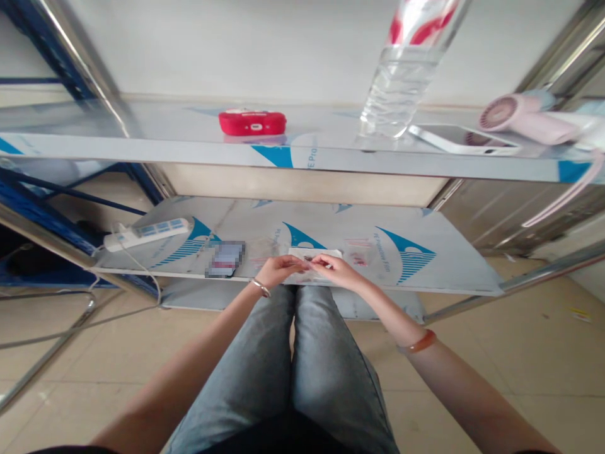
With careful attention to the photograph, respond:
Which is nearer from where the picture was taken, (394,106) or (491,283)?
(394,106)

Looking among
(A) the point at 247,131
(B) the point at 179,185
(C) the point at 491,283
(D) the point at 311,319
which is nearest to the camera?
(A) the point at 247,131

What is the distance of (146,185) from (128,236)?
38.8 cm

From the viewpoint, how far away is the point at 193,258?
59.6 cm

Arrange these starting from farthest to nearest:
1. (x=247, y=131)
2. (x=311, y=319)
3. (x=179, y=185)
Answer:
1. (x=179, y=185)
2. (x=311, y=319)
3. (x=247, y=131)

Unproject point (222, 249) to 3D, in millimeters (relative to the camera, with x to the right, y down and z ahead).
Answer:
(-256, 95, 636)

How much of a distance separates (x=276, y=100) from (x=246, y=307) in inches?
27.80

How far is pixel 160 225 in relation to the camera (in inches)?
26.09

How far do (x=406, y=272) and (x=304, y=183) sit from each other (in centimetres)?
55.3

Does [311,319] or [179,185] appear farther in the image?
[179,185]

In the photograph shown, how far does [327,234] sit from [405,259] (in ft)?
0.863

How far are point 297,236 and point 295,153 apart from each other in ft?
1.610

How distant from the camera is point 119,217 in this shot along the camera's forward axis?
41.69 inches

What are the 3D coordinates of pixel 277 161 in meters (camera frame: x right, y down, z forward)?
(-0.031, -0.108, 0.248)

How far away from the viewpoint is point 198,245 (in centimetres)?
64.1

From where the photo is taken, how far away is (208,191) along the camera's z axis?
0.873 meters

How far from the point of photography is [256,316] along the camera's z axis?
45.5 cm

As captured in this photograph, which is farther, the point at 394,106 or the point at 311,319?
the point at 311,319

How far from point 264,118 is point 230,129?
0.047 m

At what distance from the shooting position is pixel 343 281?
14.19 inches

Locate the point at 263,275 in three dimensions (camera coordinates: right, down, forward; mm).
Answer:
(-72, 119, 364)

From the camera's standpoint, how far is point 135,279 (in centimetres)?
81.2

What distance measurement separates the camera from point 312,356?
0.396 metres
